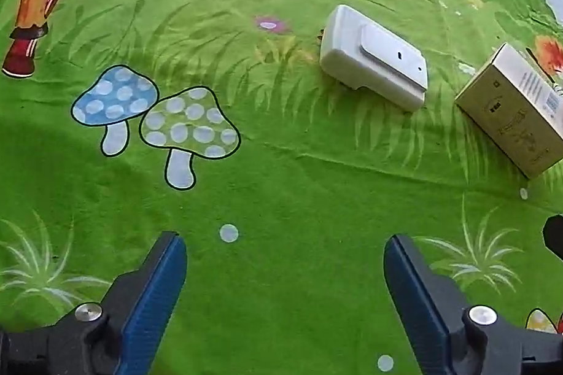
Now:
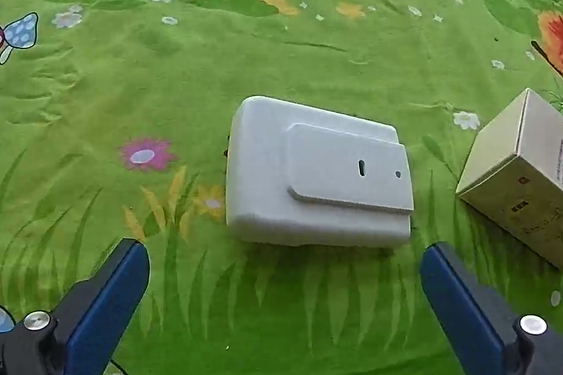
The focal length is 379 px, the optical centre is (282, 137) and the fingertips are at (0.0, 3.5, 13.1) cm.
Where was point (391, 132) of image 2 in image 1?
[418, 52]
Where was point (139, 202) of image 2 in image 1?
[263, 44]
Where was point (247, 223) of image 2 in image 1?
[334, 55]
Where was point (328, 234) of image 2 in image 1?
[377, 79]
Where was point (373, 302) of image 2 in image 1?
[398, 136]
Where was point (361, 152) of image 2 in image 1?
[400, 48]
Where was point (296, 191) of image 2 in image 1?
[364, 48]
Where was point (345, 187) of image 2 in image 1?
[390, 60]
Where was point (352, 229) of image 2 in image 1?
[391, 81]
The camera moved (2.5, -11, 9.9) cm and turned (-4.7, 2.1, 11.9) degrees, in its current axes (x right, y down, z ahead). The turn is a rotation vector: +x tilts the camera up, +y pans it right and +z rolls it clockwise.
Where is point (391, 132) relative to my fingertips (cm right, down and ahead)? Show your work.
Same point in image 1: (418, 52)
Lens distortion: too large to triangulate
Depth ≈ 18.3 cm
Right of the camera = (x - centre x) · depth / focal length = (391 - 282) · 18.3 / 379 = 5.3 cm
Down from the camera = (y - centre y) · depth / focal length = (132 - 137) · 18.3 / 379 = -0.2 cm
Offset = (right, down, depth) - fingertips = (5.3, -0.2, 18.3) - (0.0, 3.5, 13.1) = (5.3, -3.7, 5.2) cm
Between the fingers? no
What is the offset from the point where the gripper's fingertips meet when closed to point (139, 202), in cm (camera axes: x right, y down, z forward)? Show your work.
Same point in image 1: (263, 44)
Lens distortion: small
Without the rotation = (263, 44) rotated by (4.7, -2.1, -11.9) degrees = (226, 18)
Shift in y = 18 - 202 = -184 px
Pixels from centre = 18 - 137 = -119 px
Depth = (focal length · move down - pixels from centre · move ahead) / shift = (379 · (-11) - (-119) · 9.9) / (-184) = (-4169 - (-1178.1)) / (-184) = -2990.9 / (-184) = 16.3 cm
Right of the camera ≈ -6.5 cm
Down from the camera ≈ 2.9 cm
Offset = (right, down, depth) - fingertips = (-6.5, 2.9, 16.3) - (0.0, 3.5, 13.1) = (-6.5, -0.6, 3.2) cm
Between the fingers? no
